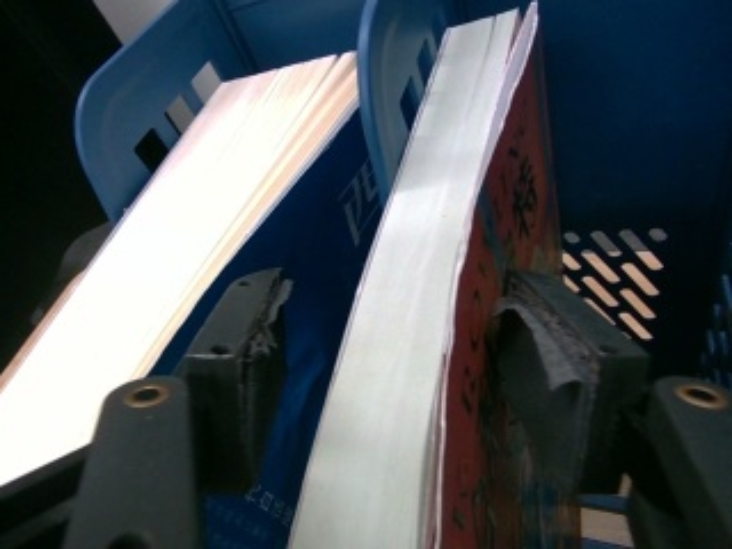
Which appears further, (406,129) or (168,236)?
(168,236)

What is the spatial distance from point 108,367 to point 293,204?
0.178ft

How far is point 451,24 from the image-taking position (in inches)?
5.71

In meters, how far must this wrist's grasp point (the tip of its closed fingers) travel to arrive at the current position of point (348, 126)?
0.050

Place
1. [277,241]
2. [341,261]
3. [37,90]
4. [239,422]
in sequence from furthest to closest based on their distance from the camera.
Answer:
[37,90] > [341,261] > [277,241] > [239,422]

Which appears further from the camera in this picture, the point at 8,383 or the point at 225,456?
the point at 8,383

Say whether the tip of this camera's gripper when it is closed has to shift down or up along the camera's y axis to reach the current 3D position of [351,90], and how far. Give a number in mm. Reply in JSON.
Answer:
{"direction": "up", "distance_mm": 58}

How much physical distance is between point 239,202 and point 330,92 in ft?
0.150

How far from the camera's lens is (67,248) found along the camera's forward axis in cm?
164.0

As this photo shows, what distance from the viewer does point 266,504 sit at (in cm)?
13.0

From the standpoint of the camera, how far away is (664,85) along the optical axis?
0.159m

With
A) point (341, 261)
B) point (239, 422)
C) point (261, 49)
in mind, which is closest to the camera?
point (239, 422)

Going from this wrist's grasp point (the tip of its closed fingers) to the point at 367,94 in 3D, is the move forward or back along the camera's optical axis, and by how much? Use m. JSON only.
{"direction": "back", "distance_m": 0.019}

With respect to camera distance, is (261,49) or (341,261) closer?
(341,261)

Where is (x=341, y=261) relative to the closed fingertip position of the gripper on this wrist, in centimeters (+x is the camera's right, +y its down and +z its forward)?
(-1.3, -1.0, 3.8)

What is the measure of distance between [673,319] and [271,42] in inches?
8.57

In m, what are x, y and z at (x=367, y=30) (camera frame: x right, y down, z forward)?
(0.000, -0.045, 0.092)

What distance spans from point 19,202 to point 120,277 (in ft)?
5.457

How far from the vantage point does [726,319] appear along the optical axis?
0.610 ft

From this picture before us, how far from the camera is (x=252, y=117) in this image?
0.149 metres

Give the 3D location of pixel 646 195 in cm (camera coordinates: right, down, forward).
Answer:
(10.7, -3.0, 19.2)

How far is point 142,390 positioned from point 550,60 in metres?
0.157

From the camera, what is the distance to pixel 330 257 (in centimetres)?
14.3

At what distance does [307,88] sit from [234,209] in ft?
0.172

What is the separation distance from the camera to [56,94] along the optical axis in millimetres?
1343

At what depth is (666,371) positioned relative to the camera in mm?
272

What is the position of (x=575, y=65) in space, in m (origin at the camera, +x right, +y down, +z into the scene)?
(0.067, -0.067, 0.161)
